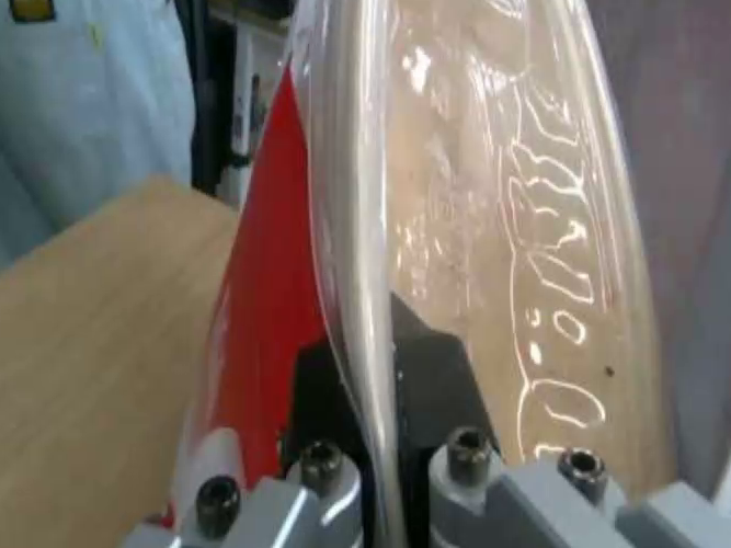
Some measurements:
Ranking point (144, 173) and point (174, 232) by distance from the camera, which comes out farther? point (144, 173)
Looking at this photo, what's the depth of point (141, 475), in millimeters? A rough figure will do. Say it as you would aloud. three hundred sixty-eight millimetres
Which of these two is further from the camera: point (106, 116), point (374, 224)? point (106, 116)
depth of point (181, 118)
Measure in millimeters. A rough figure will do. Say it as you would aloud. eight hundred sixty-one millimetres
Please determine how far apart point (181, 118) and point (141, 475) are. Measure in millimeters. A rough figure will do. Say it as you would aloud. five hundred ninety-five millimetres
What's the 3D distance point (374, 224) to point (106, 116), in millimeters? A rough figure will do. Say it as you would aloud. seven hundred fifty-six millimetres
